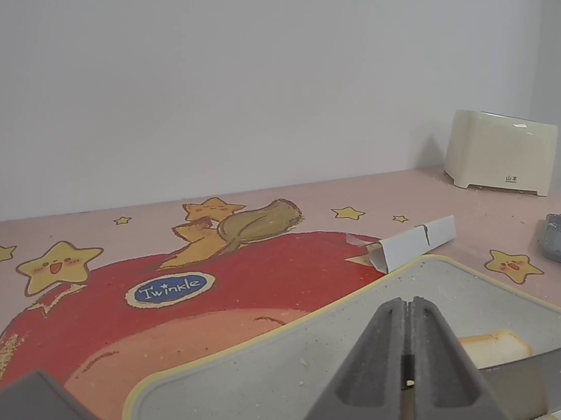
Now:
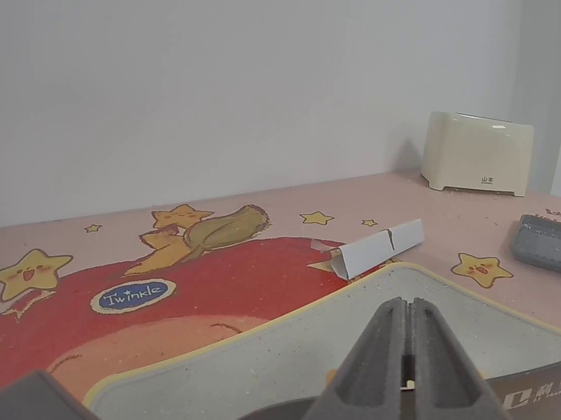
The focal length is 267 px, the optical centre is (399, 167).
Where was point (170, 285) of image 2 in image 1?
[209, 278]
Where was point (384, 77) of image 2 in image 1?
[410, 75]
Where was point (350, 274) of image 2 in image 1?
[390, 268]
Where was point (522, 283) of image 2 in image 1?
[552, 279]
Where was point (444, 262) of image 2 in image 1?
[477, 258]
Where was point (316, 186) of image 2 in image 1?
[343, 182]
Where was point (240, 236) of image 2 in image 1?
[275, 229]
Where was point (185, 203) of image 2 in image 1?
[215, 197]
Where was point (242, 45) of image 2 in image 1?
[273, 42]
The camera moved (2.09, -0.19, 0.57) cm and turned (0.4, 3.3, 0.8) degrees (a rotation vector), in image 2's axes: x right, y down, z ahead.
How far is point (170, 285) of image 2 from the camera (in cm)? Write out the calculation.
Same point in image 1: (209, 278)
Lens distortion: too large to triangulate
Estimated depth: about 15.3 cm
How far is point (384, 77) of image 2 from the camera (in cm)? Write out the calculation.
Same point in image 1: (410, 75)
Lens distortion: small
Without the rotation = (410, 75) rotated by (-0.4, -3.3, -0.8) degrees = (393, 77)
Shift in x = 393 - 384 = 9 px, too small to triangulate
Estimated depth: about 55.9 cm
